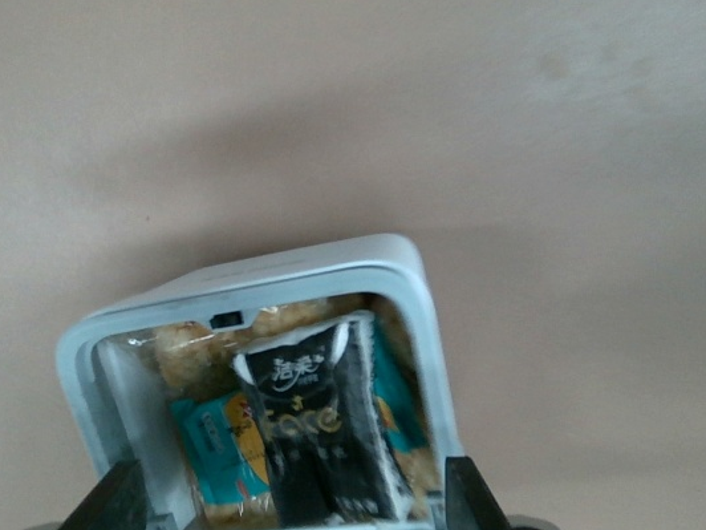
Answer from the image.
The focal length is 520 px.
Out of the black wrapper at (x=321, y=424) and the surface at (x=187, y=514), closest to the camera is the black wrapper at (x=321, y=424).
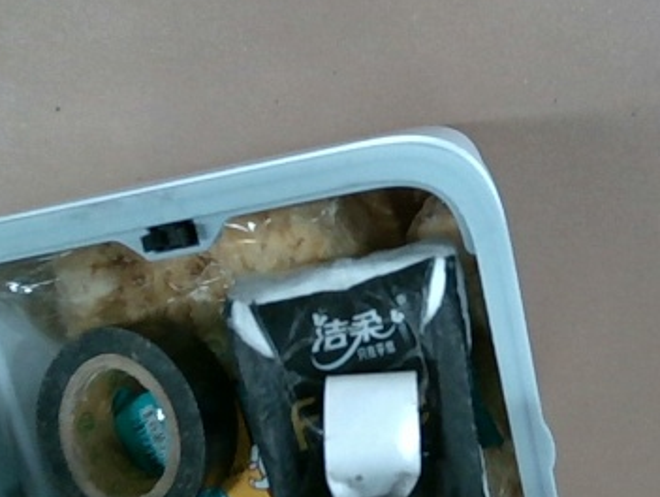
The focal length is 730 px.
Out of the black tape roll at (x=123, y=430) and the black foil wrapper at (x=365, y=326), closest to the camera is the black foil wrapper.
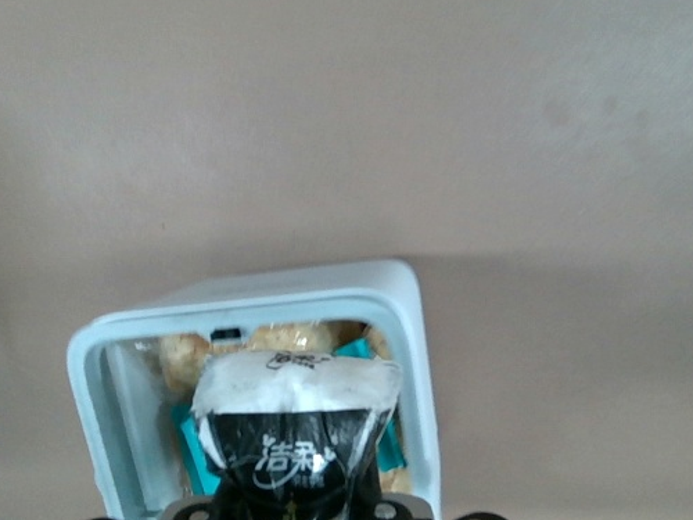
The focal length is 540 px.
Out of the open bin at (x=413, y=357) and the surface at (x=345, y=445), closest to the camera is the surface at (x=345, y=445).
